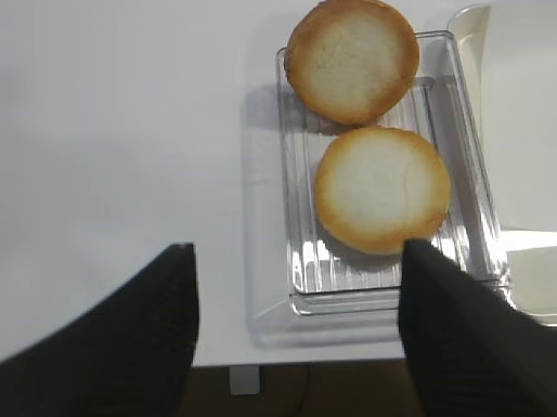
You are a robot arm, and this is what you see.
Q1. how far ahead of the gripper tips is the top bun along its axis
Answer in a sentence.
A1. Measured along the approach axis, the fingertips are short of the top bun by 29 centimeters.

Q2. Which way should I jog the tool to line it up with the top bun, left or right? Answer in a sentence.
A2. The top bun lies to the gripper's right.

